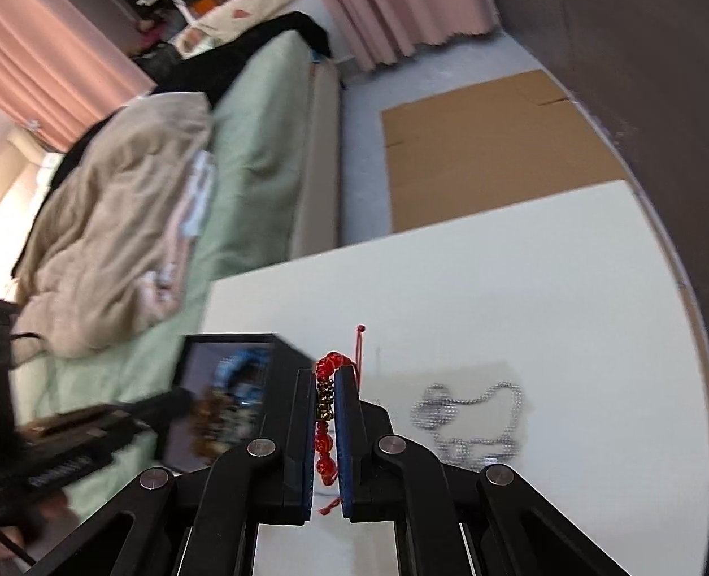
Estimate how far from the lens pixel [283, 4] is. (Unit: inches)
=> 44.9 inches
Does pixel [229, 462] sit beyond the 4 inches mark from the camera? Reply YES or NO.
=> NO
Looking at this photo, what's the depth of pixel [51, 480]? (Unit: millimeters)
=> 86 millimeters
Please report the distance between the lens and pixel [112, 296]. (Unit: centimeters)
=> 38.8 centimeters
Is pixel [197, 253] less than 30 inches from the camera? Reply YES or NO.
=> YES
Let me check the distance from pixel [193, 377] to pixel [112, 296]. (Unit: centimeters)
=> 23.2 centimeters
